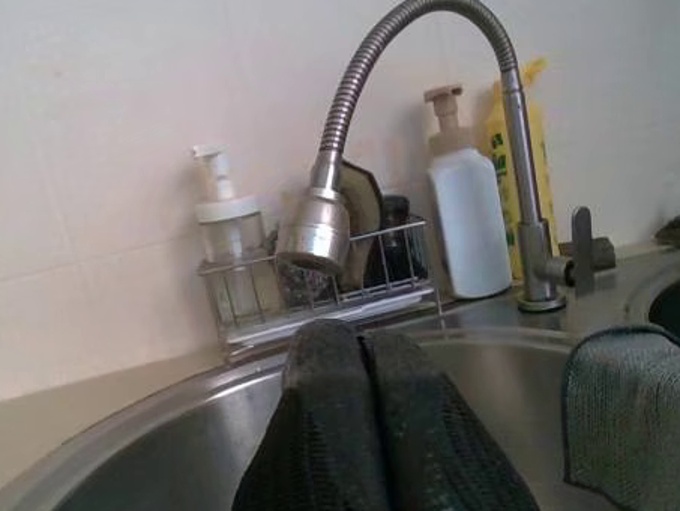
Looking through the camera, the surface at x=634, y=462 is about 36.0 centimetres away.
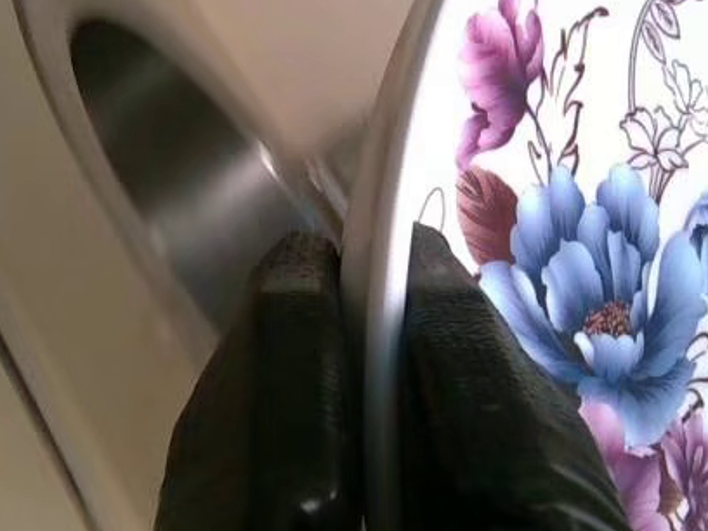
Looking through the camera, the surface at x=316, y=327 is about 6.7 centimetres away.
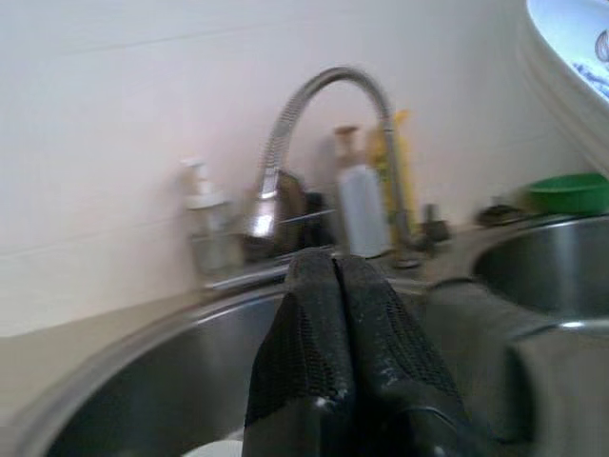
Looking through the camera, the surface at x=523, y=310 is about 33.2 centimetres away.
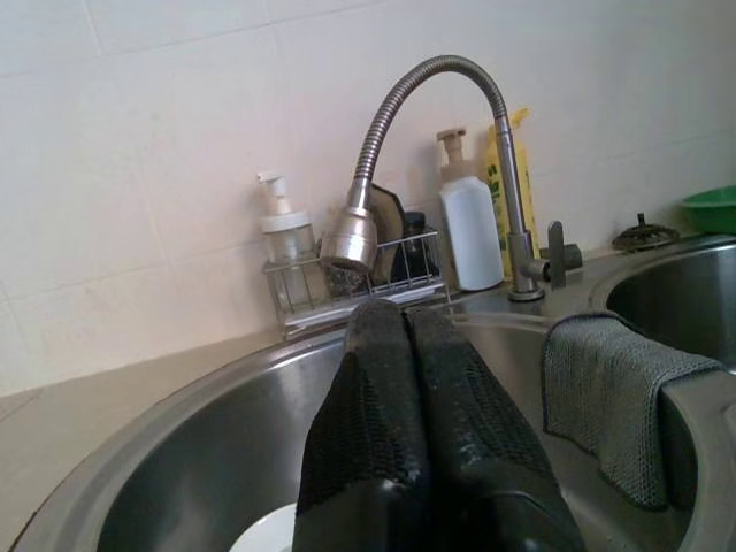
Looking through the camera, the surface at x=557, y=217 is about 61.3 centimetres away.
